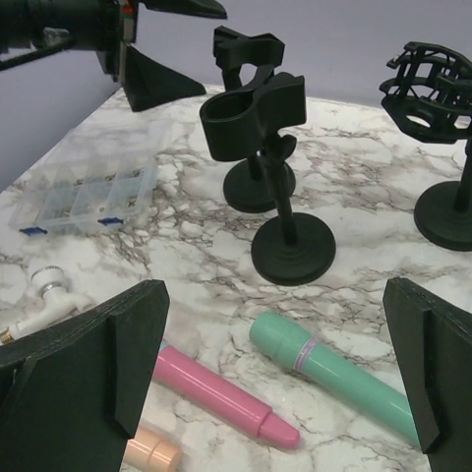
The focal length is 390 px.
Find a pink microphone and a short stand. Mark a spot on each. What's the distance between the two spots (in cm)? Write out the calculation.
Pink microphone: at (193, 381), depth ~ 38.5 cm
Short stand: at (293, 250), depth ~ 48.6 cm
Offset across the image ~ 16.3 cm
Depth offset = 48.6 - 38.5 = 10.1 cm
Total distance = sqrt(offset across the image**2 + depth offset**2) = sqrt(16.3**2 + 10.1**2) = 19.2 cm
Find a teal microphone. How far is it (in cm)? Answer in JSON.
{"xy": [278, 336], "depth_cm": 39.3}
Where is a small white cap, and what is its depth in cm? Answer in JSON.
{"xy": [48, 275], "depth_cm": 49.3}
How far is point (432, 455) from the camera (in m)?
0.10
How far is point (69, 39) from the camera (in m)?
0.33
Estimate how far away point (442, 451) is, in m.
0.10
